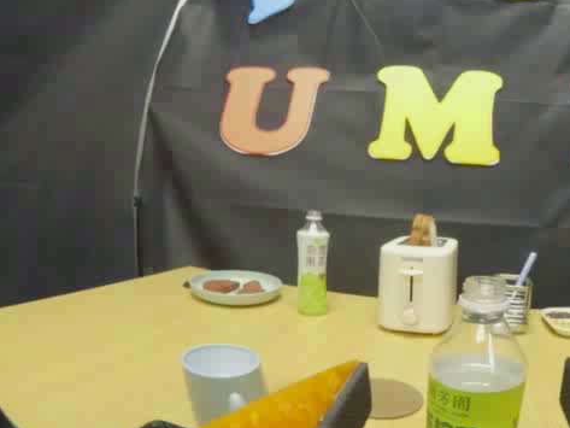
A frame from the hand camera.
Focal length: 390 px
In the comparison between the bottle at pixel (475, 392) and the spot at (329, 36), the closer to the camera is the bottle at pixel (475, 392).
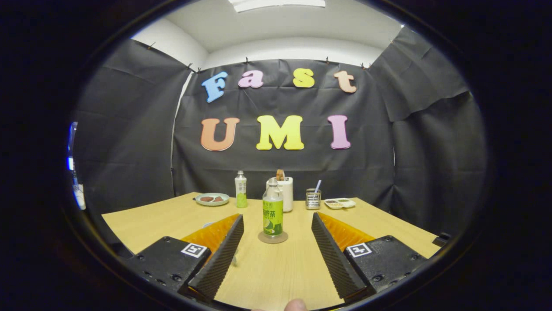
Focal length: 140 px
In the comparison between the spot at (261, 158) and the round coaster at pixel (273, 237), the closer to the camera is the round coaster at pixel (273, 237).
